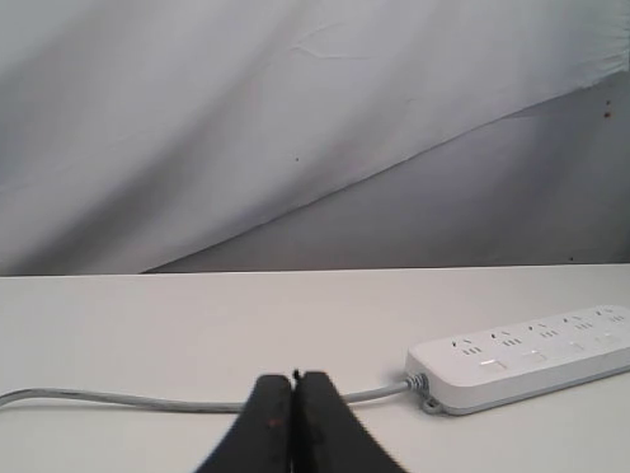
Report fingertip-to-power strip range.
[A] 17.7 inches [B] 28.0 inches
A
